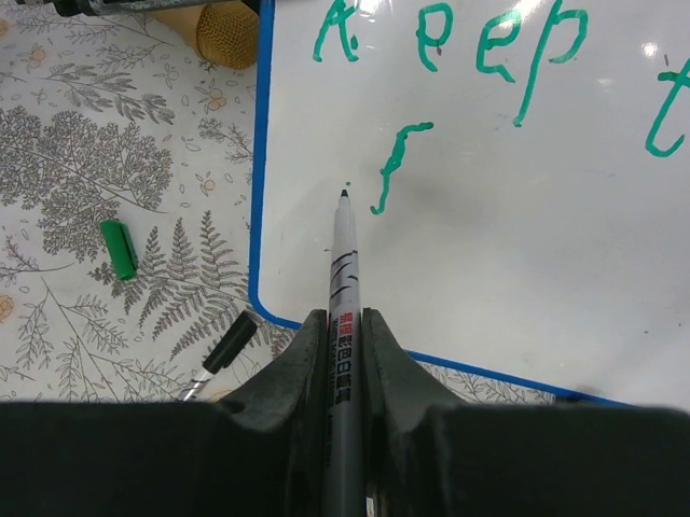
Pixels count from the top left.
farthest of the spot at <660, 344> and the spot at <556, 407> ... The spot at <660, 344>
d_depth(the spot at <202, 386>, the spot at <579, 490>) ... 10 inches
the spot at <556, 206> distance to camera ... 8 inches
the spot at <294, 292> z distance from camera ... 11 inches
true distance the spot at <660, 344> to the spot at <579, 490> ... 10 inches
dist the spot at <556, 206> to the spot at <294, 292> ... 6 inches
